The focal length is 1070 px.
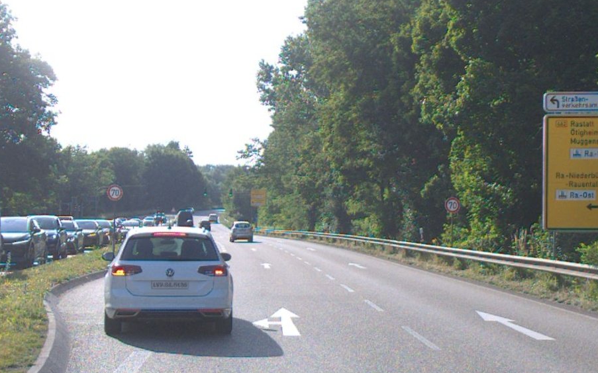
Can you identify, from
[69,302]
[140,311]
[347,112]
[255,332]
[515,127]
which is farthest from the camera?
[347,112]

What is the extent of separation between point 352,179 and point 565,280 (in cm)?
4764

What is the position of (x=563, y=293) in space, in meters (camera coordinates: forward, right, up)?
(22.84, 5.63, -2.19)

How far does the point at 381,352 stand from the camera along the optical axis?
500 inches

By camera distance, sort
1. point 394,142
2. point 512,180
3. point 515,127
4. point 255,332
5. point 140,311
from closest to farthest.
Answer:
1. point 140,311
2. point 255,332
3. point 515,127
4. point 512,180
5. point 394,142

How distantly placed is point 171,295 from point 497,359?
4087 mm

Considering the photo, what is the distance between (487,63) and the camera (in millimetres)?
38997

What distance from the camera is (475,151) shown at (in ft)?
145

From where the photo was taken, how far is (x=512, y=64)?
42937 mm

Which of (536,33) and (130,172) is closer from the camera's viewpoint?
(536,33)

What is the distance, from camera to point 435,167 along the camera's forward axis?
186 ft

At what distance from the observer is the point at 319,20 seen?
59.8m

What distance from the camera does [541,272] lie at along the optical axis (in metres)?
26.8

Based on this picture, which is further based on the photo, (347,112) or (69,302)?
(347,112)

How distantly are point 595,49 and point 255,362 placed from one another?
98.6ft

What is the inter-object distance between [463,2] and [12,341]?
3316 centimetres

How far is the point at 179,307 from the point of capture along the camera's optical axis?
1334 cm

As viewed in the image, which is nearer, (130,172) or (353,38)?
(130,172)

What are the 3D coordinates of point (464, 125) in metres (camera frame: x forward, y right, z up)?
(39.33, 6.04, 2.13)

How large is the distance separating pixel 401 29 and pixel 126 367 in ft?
146

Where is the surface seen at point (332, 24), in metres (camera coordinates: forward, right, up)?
(59.25, 1.85, 8.52)

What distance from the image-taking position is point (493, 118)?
39.0 m

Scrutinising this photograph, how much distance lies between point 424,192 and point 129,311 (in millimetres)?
36833
